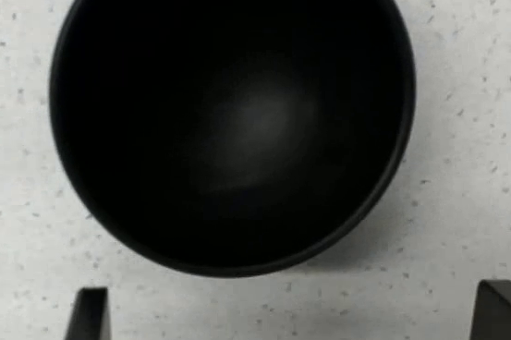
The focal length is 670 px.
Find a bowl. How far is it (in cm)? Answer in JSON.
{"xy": [230, 97], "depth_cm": 28.1}
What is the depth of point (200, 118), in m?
0.283
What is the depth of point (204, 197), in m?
0.283
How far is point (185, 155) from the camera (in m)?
0.284
